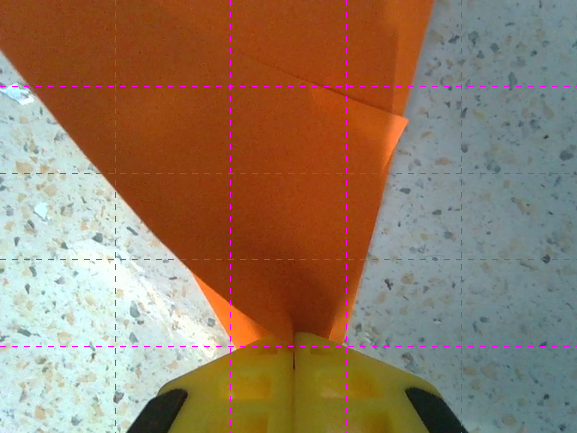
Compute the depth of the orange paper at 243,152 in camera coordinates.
roughly 9.2 centimetres
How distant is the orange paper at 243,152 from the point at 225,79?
roughly 2.0 centimetres
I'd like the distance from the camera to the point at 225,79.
roughly 9.3 centimetres
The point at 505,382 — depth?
roughly 9.1 centimetres
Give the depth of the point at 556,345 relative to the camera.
roughly 9.0 centimetres
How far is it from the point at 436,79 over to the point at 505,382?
roughly 8.1 centimetres
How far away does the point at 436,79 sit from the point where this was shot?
roughly 9.3 centimetres
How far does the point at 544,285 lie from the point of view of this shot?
roughly 9.0 centimetres
